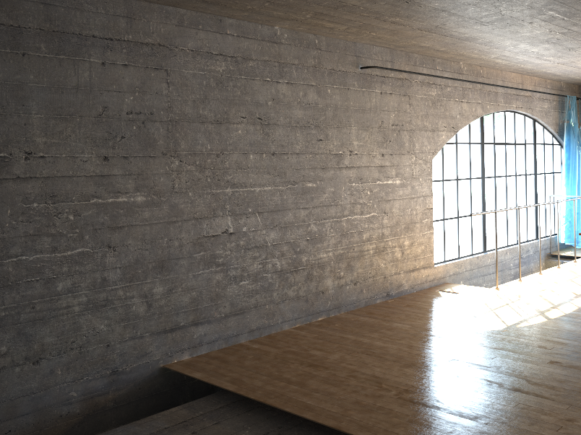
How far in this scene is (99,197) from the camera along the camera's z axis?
163 inches

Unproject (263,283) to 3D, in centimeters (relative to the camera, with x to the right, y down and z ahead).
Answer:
(-22, 52, 520)

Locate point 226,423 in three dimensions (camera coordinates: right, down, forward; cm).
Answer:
(-36, 116, 376)

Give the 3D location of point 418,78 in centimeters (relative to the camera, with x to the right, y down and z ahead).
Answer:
(137, -148, 667)

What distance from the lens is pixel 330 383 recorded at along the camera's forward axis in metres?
4.12

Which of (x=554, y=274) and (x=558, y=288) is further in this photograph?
(x=554, y=274)

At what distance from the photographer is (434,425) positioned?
3454 millimetres

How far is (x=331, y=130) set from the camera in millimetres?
5704

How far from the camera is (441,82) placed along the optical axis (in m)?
7.00

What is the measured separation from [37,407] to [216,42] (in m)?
2.73

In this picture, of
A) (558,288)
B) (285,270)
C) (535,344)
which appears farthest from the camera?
(558,288)

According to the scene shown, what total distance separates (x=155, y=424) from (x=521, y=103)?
6638mm

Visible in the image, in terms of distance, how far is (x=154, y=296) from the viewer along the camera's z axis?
448 cm

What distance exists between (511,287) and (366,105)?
2.58 meters

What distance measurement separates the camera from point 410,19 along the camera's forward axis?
4.95m

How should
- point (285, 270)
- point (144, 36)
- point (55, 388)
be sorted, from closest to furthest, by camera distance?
point (55, 388)
point (144, 36)
point (285, 270)

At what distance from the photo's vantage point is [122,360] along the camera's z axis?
4336 millimetres

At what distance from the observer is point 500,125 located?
34.4m

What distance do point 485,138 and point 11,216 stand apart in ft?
110

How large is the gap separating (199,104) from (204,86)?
0.14m

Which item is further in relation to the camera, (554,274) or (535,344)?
(554,274)

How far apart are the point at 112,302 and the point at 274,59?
2303 millimetres

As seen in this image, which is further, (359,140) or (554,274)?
(554,274)
